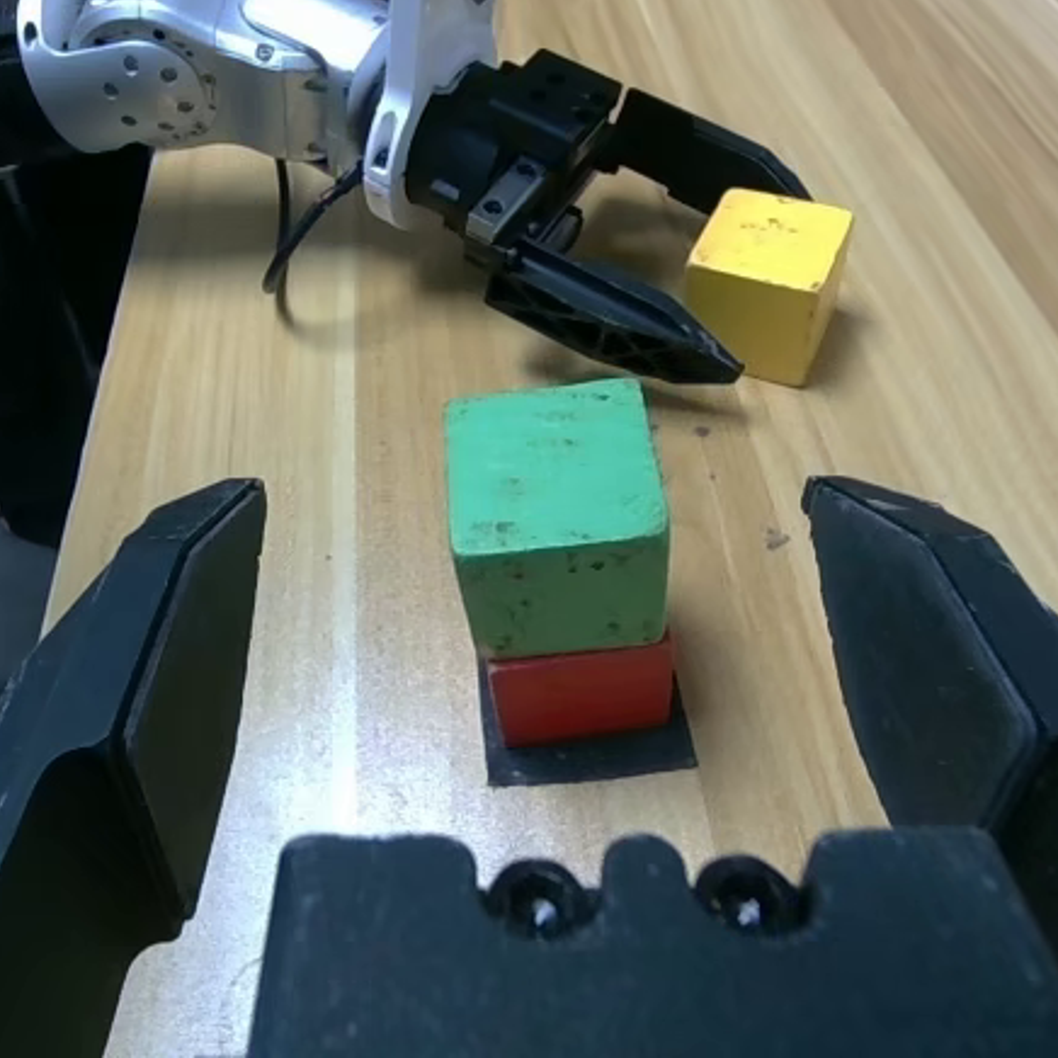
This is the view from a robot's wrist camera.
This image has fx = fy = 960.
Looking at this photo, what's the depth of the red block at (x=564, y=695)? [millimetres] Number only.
210
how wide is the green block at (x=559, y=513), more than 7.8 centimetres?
no
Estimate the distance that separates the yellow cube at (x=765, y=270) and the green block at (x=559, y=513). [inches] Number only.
5.3
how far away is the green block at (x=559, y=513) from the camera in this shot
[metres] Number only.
0.172
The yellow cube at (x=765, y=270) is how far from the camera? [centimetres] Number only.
26.8
